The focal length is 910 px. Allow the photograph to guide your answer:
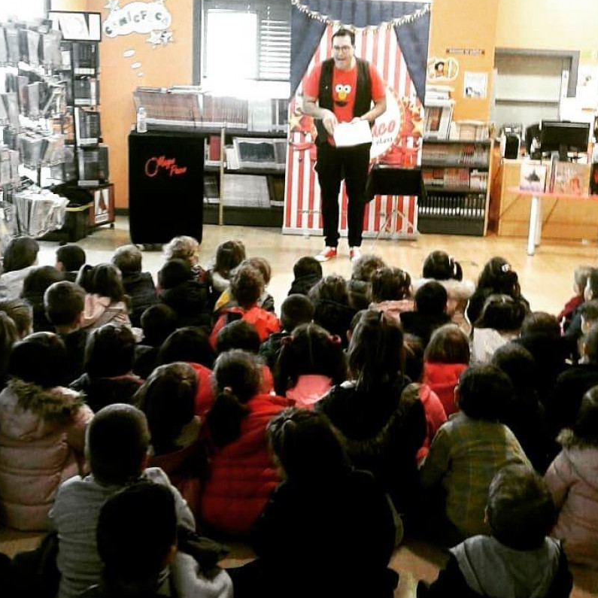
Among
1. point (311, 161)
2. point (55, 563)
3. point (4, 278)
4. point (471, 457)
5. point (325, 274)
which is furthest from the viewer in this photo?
point (311, 161)

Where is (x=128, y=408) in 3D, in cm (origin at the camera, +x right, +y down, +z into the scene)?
(-40, 26, 215)

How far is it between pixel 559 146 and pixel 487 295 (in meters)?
4.51

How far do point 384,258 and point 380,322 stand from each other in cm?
479

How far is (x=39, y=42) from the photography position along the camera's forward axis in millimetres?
6936

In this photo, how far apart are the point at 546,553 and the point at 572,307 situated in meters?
2.40

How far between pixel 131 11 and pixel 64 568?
778 cm

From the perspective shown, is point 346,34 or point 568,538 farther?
point 346,34

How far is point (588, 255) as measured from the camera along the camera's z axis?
26.0 feet

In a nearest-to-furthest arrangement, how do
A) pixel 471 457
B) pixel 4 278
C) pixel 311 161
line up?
pixel 471 457 → pixel 4 278 → pixel 311 161

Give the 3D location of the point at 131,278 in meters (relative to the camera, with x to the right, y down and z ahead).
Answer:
(-0.79, -0.10, 4.25)

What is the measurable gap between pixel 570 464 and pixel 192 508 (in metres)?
1.11

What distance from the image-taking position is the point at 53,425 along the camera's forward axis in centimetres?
263

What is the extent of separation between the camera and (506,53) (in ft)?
31.3

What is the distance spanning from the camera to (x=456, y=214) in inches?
349

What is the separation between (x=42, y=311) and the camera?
3676mm

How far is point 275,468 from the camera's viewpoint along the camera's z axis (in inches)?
100

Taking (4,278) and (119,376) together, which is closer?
(119,376)

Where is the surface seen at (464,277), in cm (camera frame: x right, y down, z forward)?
(124, -16, 681)

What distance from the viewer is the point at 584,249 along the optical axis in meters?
8.20

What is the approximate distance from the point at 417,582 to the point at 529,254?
5.69 meters

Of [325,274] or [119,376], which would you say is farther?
[325,274]

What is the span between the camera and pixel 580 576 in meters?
2.63
